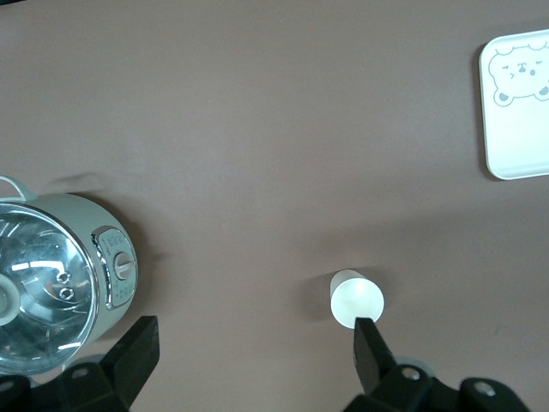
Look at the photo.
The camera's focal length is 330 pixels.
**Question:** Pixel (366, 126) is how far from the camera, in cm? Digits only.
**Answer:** 53.9

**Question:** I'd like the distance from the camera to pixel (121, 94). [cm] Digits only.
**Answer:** 54.6

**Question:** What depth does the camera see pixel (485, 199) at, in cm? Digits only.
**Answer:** 54.4

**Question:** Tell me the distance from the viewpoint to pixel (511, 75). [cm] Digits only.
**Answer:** 52.1

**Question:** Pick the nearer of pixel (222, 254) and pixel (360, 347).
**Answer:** pixel (360, 347)

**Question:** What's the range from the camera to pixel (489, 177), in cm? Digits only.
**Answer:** 54.1

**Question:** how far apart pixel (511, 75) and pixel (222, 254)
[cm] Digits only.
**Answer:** 54.8

